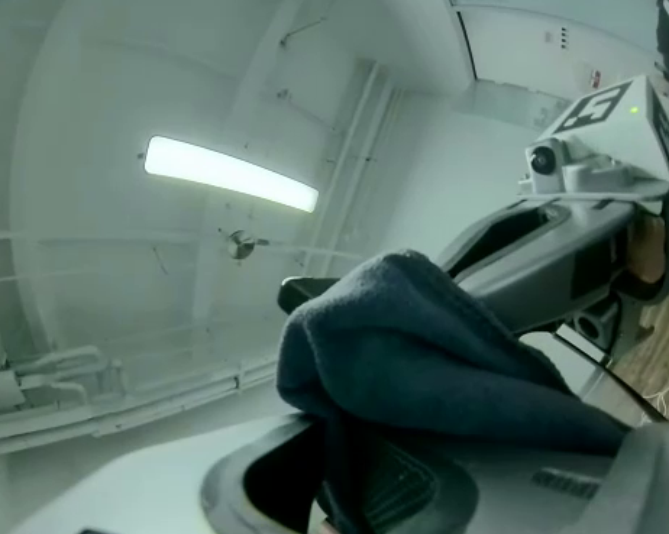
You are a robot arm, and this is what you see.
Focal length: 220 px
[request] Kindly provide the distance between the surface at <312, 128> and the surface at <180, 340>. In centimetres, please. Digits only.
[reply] 258
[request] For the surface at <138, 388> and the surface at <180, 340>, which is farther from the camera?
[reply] surface at <180, 340>
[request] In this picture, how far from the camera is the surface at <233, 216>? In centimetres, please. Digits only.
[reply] 195
